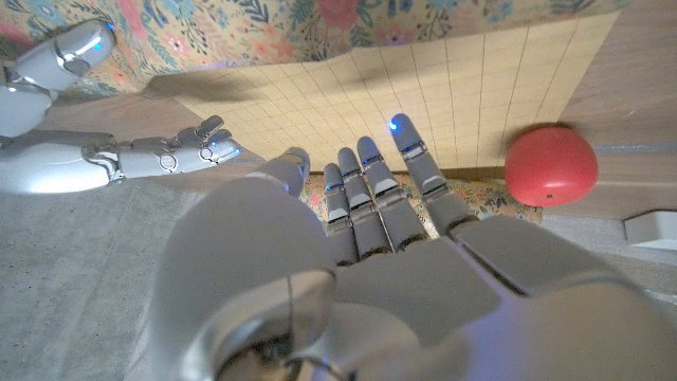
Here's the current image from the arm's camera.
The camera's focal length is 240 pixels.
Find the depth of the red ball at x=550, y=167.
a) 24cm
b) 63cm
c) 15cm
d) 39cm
a
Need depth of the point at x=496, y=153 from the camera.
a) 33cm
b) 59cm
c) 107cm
a
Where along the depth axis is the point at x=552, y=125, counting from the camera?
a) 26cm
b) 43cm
a
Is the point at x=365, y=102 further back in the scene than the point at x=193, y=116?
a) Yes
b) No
b
